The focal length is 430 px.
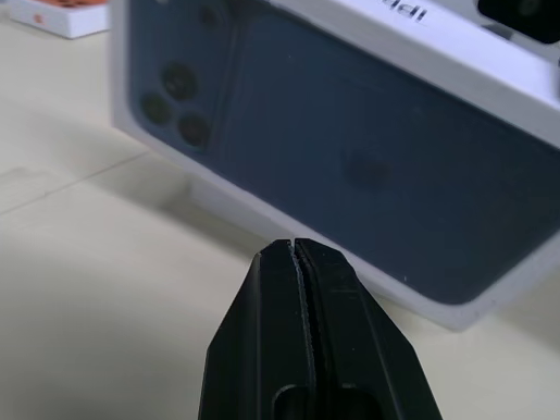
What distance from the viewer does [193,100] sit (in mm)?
187

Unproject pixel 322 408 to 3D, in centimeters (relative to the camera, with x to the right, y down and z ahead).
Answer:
(0.6, 2.8, 6.0)

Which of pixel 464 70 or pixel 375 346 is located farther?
pixel 464 70

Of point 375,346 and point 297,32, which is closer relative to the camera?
point 375,346

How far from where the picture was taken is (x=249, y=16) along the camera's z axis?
0.152 metres

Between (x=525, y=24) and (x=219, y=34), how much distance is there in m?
0.124

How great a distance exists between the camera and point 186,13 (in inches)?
6.43

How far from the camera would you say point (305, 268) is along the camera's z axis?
3.14 inches

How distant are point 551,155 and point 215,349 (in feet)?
0.407

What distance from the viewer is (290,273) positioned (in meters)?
0.076

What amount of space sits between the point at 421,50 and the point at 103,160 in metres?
0.240

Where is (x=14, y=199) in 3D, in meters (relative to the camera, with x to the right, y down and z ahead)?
(-0.165, -0.006, 0.256)

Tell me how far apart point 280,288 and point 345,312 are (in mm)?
11

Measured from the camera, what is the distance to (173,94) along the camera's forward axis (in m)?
0.190

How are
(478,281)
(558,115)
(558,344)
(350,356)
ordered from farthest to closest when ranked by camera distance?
(558,344) > (478,281) > (558,115) > (350,356)

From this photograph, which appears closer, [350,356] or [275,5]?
[350,356]

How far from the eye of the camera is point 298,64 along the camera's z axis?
0.507ft

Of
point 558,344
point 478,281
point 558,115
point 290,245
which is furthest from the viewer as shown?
point 558,344

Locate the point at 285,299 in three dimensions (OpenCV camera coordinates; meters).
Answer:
(0.001, 0.014, 0.069)

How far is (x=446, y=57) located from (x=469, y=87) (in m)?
0.012

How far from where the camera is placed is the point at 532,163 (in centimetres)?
14.0

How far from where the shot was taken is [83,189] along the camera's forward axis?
273 mm

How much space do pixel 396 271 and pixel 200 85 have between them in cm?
11.4
